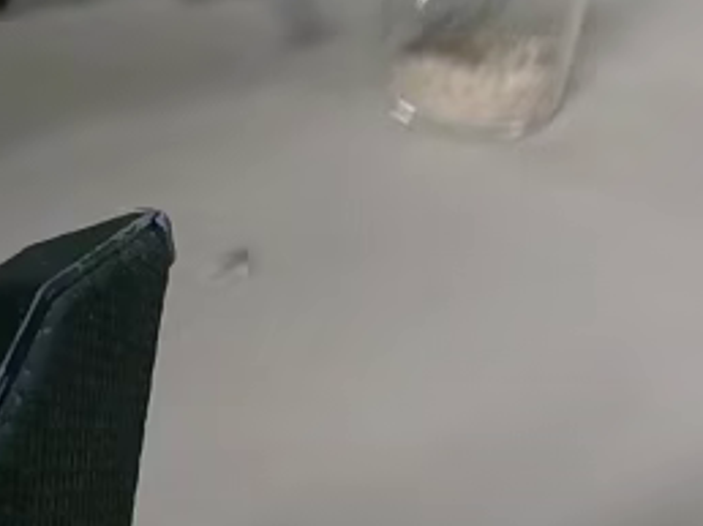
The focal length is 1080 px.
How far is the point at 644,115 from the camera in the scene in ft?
1.057

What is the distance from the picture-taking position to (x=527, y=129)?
0.313 meters

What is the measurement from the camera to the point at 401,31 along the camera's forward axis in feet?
1.083

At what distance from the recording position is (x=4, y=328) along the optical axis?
74 mm

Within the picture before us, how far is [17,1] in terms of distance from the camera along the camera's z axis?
13.81 inches

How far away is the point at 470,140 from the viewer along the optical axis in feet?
1.008

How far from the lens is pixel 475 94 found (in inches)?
12.57

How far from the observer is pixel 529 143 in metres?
0.307
